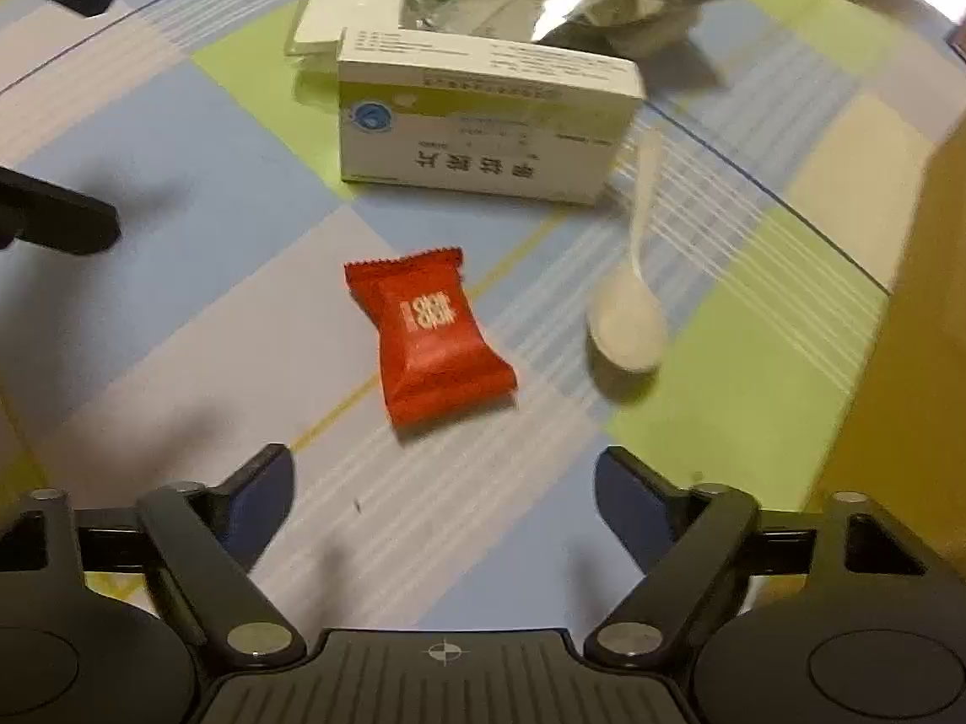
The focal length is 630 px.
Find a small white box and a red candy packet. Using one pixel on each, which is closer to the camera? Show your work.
Small white box: at (461, 112), depth ~ 24.5 cm
Red candy packet: at (438, 367), depth ~ 22.1 cm
Comparison: 22.1 < 24.5
Closer: red candy packet
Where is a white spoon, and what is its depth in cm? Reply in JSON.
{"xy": [625, 318], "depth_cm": 25.1}
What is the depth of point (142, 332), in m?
0.240
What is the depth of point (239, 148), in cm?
28.9
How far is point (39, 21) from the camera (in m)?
0.338
